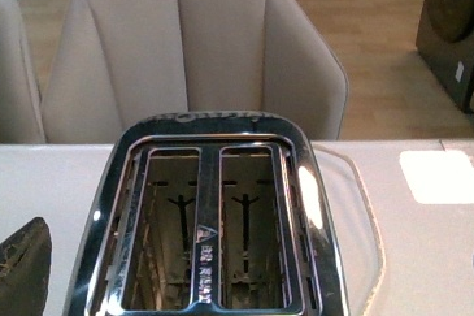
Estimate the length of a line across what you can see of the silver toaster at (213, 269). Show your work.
Real size ≈ 15.2 cm
Opposite edges: (74, 269), (342, 269)
Size in the image = 342 − 74 = 268 px
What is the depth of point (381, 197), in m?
0.619
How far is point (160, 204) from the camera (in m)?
0.401
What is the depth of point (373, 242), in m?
0.557
